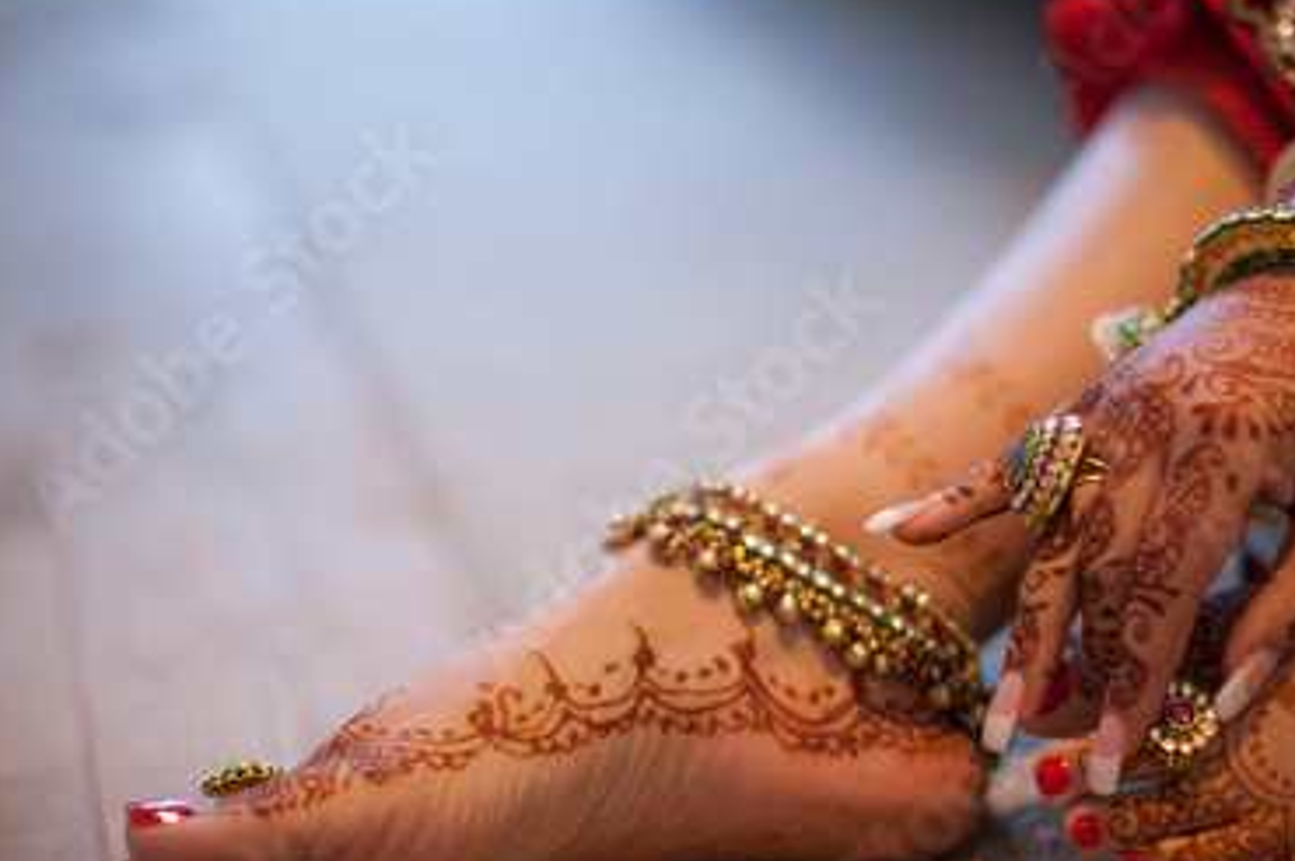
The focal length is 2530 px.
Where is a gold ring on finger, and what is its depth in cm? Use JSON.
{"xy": [1044, 467], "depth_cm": 67.0}
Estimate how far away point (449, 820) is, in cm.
69.2
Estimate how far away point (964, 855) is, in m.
0.761
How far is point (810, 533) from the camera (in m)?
0.755
